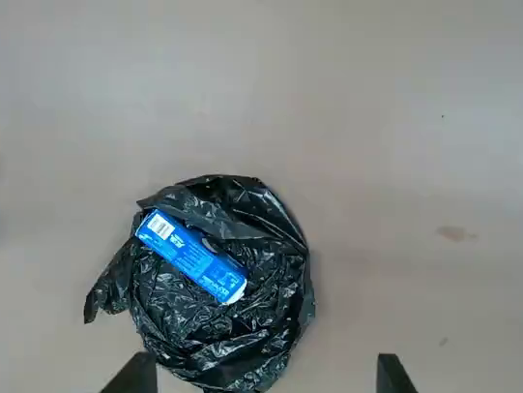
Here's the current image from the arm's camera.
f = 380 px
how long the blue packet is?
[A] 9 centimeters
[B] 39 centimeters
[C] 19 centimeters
[C] 19 centimeters
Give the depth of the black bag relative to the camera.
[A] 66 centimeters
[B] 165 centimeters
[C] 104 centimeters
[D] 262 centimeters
[A] 66 centimeters
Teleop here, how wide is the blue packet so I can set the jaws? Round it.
6 centimeters
